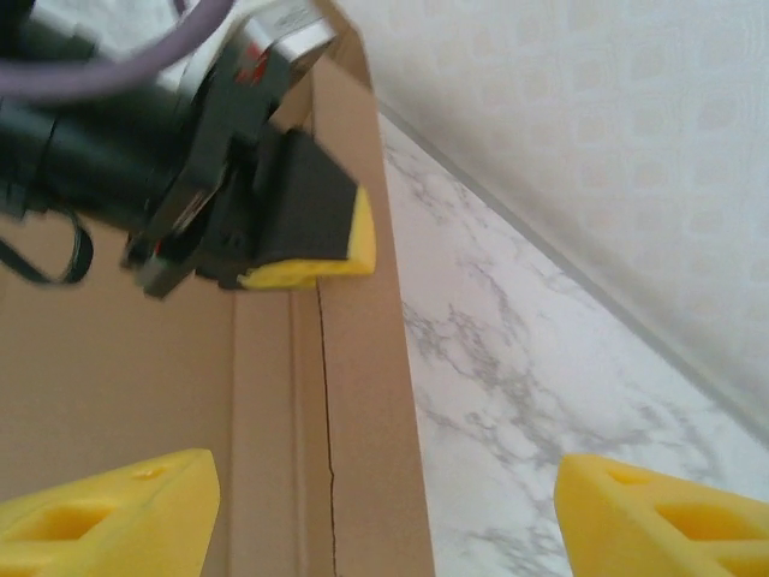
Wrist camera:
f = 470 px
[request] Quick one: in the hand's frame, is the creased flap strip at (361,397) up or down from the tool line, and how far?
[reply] 4.7 centimeters down
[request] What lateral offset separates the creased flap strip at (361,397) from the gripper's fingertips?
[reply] 1.1 centimeters left
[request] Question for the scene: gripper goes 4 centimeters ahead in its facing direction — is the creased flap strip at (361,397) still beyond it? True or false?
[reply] true
